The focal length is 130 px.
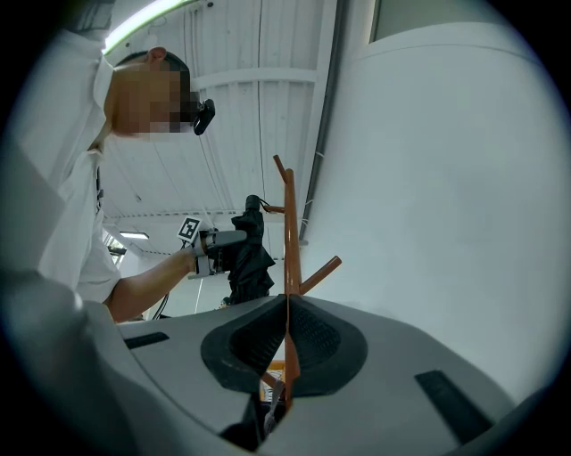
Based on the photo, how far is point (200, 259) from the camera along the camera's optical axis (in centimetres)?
28.8

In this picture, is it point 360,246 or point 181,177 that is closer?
point 360,246

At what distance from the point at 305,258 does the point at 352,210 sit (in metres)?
1.759

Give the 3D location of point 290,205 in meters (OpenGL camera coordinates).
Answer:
(0.009, 0.060, -0.357)

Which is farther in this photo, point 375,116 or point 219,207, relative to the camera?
point 219,207

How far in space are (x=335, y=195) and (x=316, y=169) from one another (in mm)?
728

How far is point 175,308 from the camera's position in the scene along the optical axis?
2962 mm

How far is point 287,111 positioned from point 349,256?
1.517m

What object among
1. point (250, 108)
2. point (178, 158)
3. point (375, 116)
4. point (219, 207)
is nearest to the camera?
point (375, 116)

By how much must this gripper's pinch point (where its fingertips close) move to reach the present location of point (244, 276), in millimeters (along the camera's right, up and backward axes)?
(-93, -60, -186)

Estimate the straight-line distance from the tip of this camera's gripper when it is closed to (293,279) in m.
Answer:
0.139

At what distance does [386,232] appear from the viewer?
0.518 meters

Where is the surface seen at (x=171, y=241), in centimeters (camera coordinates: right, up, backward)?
(-323.7, -40.3, -308.8)

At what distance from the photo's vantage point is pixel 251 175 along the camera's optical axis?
1.784 metres

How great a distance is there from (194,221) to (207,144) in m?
1.647

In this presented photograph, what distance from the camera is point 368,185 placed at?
0.657 m

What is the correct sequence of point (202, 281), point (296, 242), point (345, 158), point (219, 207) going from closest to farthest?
point (296, 242) < point (345, 158) < point (219, 207) < point (202, 281)

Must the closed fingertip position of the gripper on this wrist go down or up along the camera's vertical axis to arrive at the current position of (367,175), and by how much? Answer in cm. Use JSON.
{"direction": "up", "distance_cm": 34.6}

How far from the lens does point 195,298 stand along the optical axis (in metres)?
3.256

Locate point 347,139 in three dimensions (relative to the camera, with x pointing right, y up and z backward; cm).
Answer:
(44.1, 64.6, -83.4)

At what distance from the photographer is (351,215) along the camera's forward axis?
0.853 m

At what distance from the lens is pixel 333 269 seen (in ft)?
0.738

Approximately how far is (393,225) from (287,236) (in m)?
0.476

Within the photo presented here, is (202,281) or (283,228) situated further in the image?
(202,281)

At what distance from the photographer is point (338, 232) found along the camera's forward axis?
3.491ft

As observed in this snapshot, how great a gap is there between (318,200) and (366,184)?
987mm

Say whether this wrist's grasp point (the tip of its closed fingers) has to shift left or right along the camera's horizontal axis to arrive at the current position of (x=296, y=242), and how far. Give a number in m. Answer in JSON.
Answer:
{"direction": "right", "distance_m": 0.028}
